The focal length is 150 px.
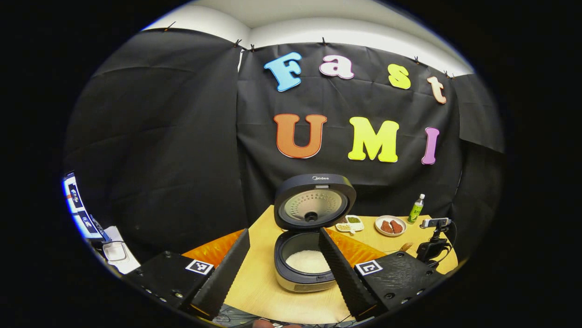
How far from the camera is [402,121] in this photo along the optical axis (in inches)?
27.87

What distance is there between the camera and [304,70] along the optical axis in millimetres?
793

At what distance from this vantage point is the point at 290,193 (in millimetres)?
335

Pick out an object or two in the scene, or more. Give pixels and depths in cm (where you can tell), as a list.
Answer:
- rice cooker [303,275]: 25.8 cm
- orange mat [356,247]
- stand [434,240]

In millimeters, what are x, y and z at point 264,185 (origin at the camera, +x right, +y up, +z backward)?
(-179, -171, -1000)

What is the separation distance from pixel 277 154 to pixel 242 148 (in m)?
0.244

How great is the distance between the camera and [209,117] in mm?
720

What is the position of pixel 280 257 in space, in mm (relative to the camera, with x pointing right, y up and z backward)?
(-28, -281, -321)

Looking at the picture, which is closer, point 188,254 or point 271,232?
point 188,254

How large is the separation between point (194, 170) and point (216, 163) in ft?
0.498

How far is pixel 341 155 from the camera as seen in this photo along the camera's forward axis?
33.50 inches

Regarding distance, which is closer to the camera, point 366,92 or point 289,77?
point 366,92

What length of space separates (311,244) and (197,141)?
2.523ft

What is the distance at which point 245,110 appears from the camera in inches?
35.02

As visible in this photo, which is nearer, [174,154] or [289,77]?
[174,154]

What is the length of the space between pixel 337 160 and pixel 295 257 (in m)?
0.651

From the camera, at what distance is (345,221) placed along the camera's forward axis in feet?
2.239

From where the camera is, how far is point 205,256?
0.077 meters
